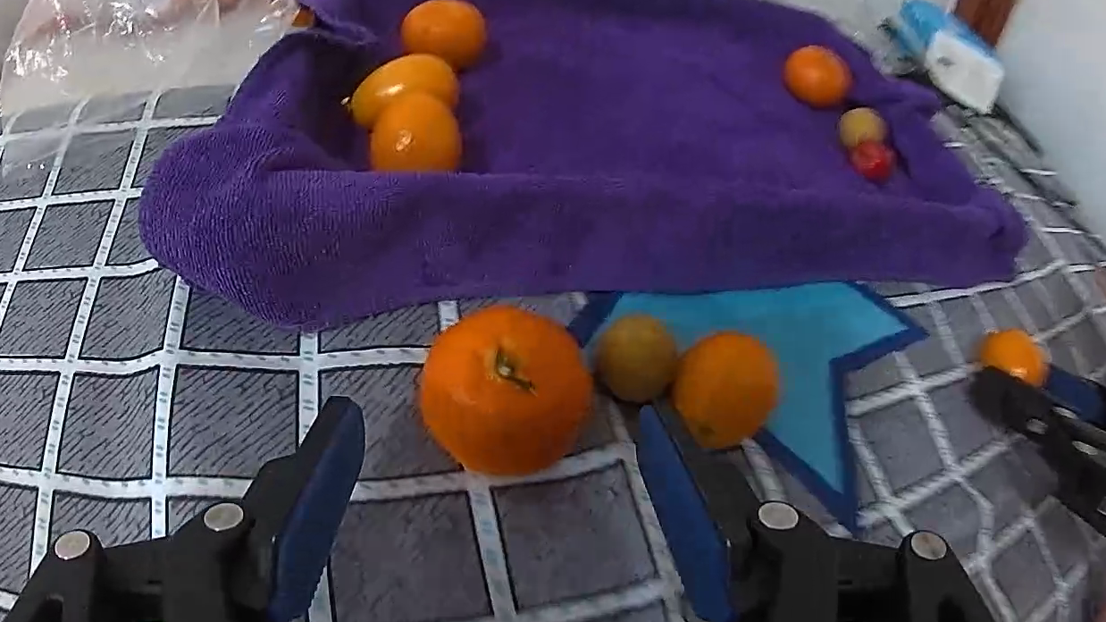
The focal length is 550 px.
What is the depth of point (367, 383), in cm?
14.8
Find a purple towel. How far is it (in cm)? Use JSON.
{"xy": [640, 148], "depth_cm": 22.4}
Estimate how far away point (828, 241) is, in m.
0.176
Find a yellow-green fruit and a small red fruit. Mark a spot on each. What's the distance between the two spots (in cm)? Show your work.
Yellow-green fruit: at (635, 358), depth ≈ 14.3 cm
Small red fruit: at (874, 161), depth ≈ 22.6 cm
Difference across the image ≈ 17.0 cm
Depth difference = 22.6 - 14.3 = 8.3 cm
Total distance = √(difference across the image² + depth difference²) = √(17.0² + 8.3²) = 18.9 cm
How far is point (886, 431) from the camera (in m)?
0.150
